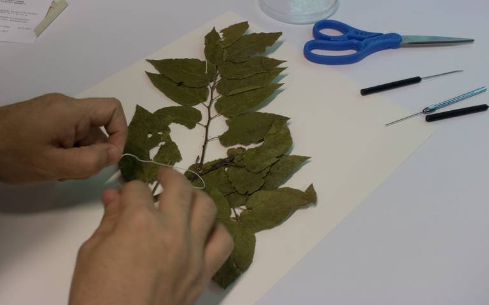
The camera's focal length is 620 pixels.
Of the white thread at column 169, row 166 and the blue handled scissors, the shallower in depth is the white thread.
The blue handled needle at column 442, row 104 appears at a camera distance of sixty-nine centimetres.
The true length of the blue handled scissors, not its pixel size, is twenty-one centimetres.
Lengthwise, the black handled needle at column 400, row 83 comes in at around twelve centimetres.
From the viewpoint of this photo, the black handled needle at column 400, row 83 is seventy-two centimetres away.
